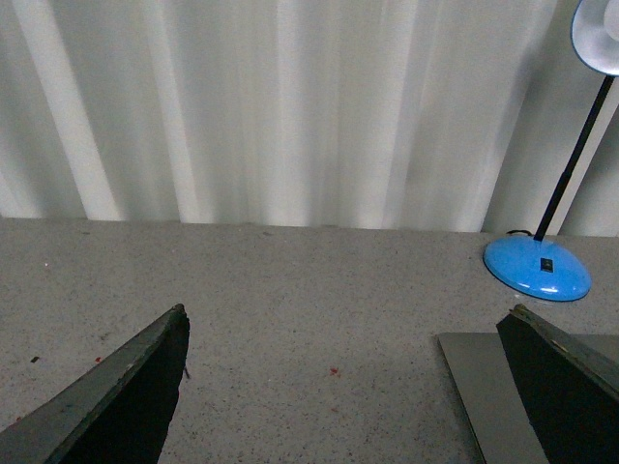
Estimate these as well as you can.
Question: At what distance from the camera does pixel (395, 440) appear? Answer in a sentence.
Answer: I'd say 12.9 inches.

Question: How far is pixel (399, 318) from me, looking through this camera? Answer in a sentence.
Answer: The depth is 18.0 inches.

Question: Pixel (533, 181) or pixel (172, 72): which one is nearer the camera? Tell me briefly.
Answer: pixel (172, 72)

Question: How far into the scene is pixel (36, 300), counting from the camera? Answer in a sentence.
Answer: It's 18.1 inches away.

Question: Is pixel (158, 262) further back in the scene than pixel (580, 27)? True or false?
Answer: true

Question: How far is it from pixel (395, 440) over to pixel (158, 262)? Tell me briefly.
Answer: Somewhere around 14.9 inches.

